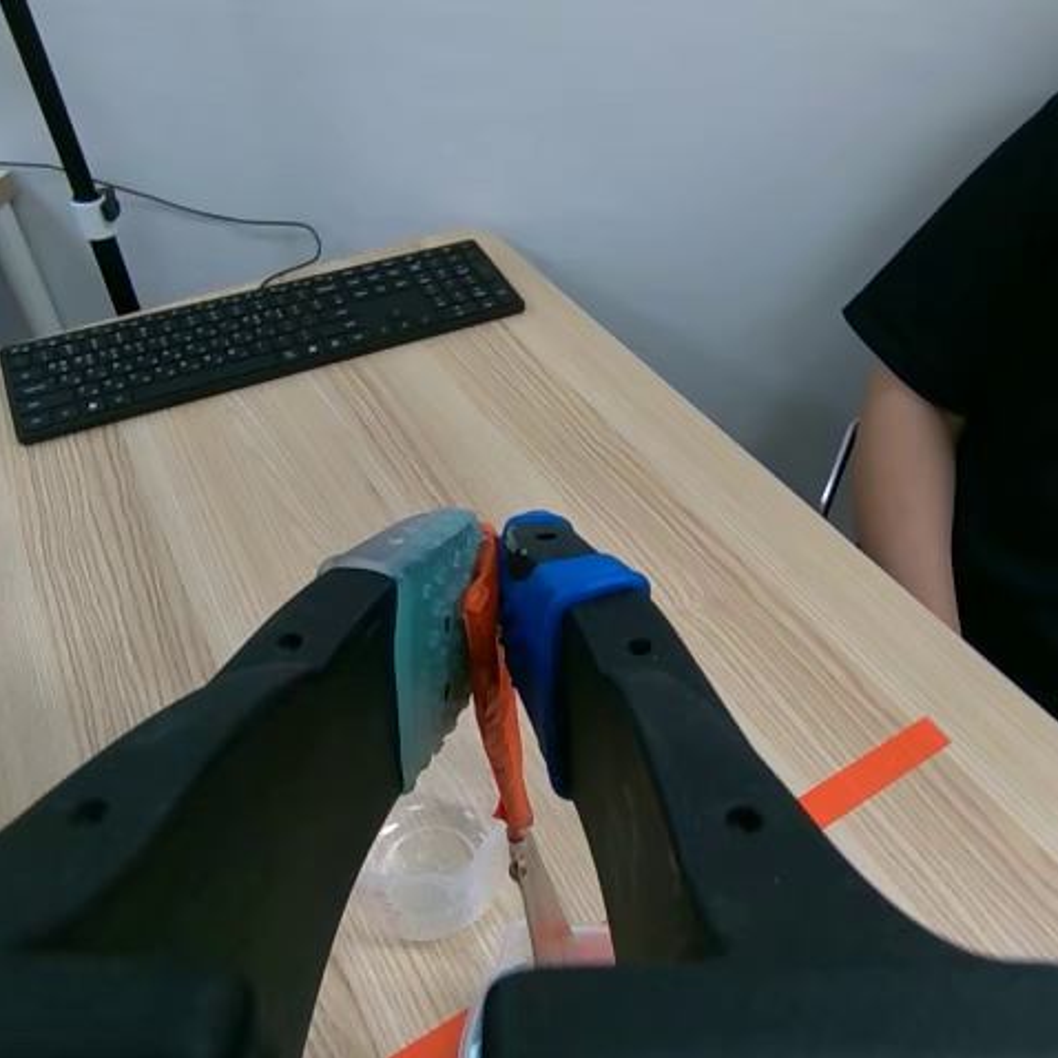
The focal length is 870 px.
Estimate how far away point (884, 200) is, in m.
0.816
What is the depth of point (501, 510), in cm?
61.3
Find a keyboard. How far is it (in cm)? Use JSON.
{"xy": [131, 366], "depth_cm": 69.2}
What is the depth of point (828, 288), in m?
0.886
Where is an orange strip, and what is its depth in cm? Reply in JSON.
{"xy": [919, 742], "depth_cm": 49.1}
